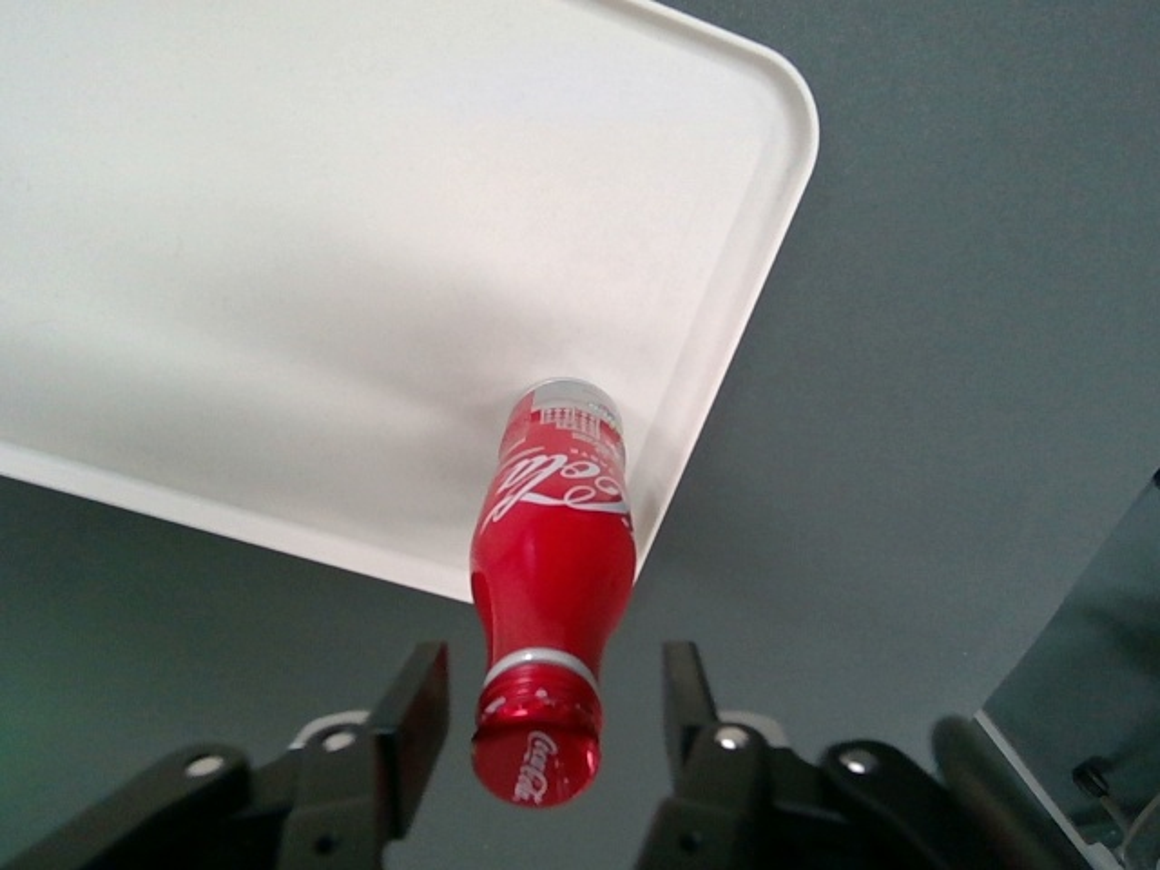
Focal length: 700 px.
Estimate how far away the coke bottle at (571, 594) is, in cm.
18.8
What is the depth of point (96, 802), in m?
0.38
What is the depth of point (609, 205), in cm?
27.0
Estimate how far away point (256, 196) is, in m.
0.26
